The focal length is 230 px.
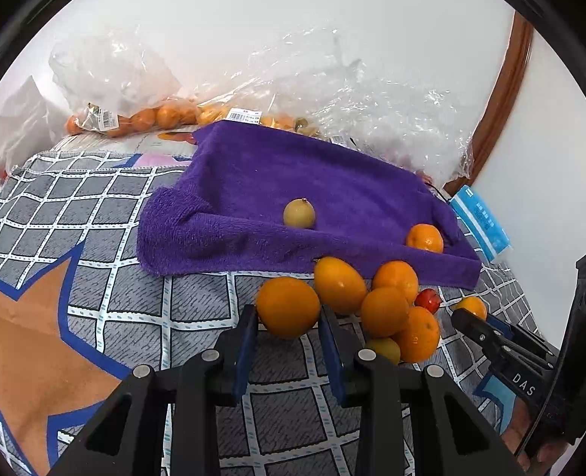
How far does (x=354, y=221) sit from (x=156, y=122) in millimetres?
320

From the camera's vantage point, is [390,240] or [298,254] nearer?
[298,254]

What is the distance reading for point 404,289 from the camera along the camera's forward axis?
153 mm

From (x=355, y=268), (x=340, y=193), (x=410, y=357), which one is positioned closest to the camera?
(x=410, y=357)

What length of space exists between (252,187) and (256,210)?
0.037 metres

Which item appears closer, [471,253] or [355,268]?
[355,268]

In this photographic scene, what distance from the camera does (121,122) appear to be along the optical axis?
0.223 metres

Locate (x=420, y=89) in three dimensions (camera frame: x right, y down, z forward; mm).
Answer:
(190, -226, 254)

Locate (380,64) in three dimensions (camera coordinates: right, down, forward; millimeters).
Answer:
(183, -368, 360)

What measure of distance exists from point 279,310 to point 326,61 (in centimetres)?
39.6

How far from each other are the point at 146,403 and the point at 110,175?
0.229 meters

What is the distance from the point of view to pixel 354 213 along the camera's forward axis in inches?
9.90

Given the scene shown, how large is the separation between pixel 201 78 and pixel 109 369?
0.435m

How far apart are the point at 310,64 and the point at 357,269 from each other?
34.5 cm

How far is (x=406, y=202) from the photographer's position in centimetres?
32.7

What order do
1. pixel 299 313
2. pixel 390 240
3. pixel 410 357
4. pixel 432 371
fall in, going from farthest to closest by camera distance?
pixel 390 240, pixel 410 357, pixel 299 313, pixel 432 371

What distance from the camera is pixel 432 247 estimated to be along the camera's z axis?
0.199 meters

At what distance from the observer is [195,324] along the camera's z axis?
11.4 centimetres

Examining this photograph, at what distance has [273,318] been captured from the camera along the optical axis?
10.4cm

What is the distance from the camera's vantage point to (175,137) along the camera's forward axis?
272 mm

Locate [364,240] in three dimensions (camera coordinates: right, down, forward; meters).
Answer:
(0.052, 0.001, 0.164)

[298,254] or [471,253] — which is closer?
[298,254]

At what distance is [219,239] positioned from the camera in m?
0.130
